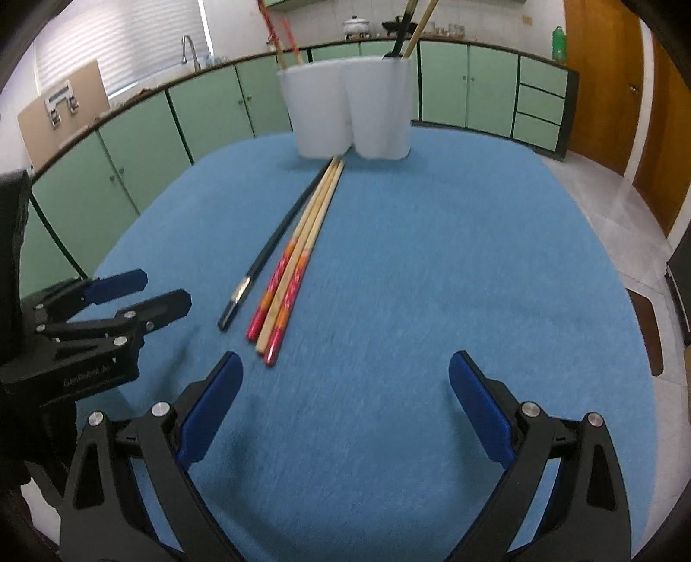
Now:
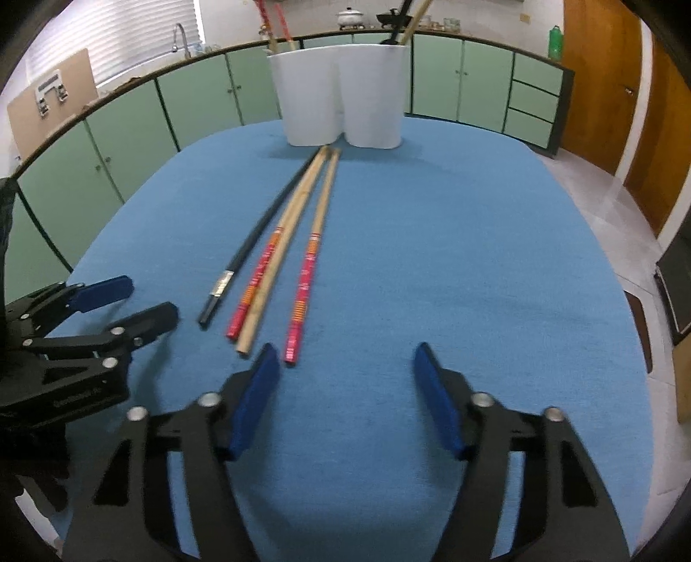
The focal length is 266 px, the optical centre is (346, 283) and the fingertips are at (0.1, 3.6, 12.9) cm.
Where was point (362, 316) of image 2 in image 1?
[374, 318]
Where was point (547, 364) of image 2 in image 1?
[552, 363]
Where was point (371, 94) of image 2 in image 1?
[379, 107]
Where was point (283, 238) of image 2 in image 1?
[298, 247]
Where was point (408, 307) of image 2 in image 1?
[419, 309]
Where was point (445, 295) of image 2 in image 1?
[454, 299]
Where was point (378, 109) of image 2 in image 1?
[385, 121]
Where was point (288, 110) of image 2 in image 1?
[298, 123]
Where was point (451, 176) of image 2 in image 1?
[460, 185]
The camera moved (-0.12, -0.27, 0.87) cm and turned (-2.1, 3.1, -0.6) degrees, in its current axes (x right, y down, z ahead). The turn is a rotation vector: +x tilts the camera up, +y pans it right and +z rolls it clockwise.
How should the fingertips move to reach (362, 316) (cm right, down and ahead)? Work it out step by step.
In image 1: (374, 318)
Lens distortion: small
Without the rotation = (374, 318) rotated by (2.1, -3.1, 0.6) degrees = (359, 308)
Shift in y = 308 - 316 = -8 px, too small to triangulate
Depth by eye ≈ 14.0 cm
Right of the camera = (x - centre x) * depth / focal length = (362 - 346) * 14.0 / 266 = 0.8 cm
Down from the camera = (y - centre y) * depth / focal length = (316 - 283) * 14.0 / 266 = 1.7 cm
From the fingertips = (right, down, depth) - fingertips = (0.8, 1.7, 14.0) - (0.1, 3.6, 12.9) = (0.7, -1.9, 1.1) cm
Between the fingers? no
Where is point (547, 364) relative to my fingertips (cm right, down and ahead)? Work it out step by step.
In image 1: (552, 363)
Lens distortion: too large to triangulate
Depth by eye ≈ 11.0 cm
Right of the camera ≈ 11.1 cm
Down from the camera ≈ 4.5 cm
From the fingertips = (right, down, depth) - fingertips = (11.1, 4.5, 11.0) - (0.1, 3.6, 12.9) = (11.0, 0.9, -1.9) cm
Between the fingers? no
